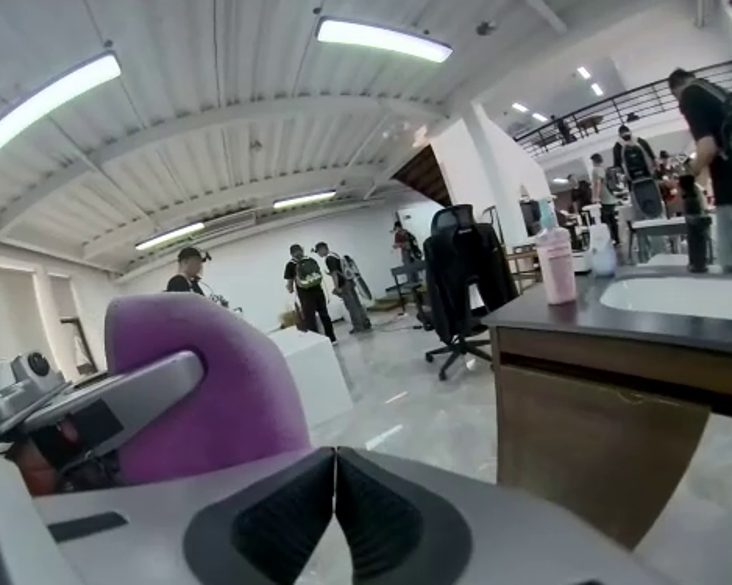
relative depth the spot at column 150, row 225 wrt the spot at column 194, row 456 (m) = 2.67
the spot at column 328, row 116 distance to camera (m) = 2.66
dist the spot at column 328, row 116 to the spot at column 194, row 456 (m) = 3.47
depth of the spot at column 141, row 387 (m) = 0.08
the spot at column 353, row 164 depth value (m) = 4.16
